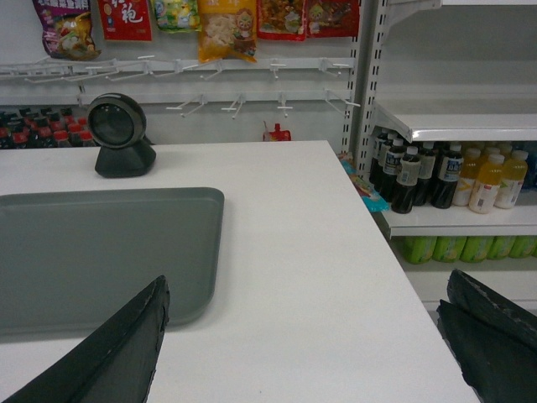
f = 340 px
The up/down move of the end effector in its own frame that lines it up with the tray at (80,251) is 18.0 centimetres down.
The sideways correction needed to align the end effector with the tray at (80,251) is 24.8 centimetres to the left.
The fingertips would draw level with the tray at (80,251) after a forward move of 24.2 centimetres.
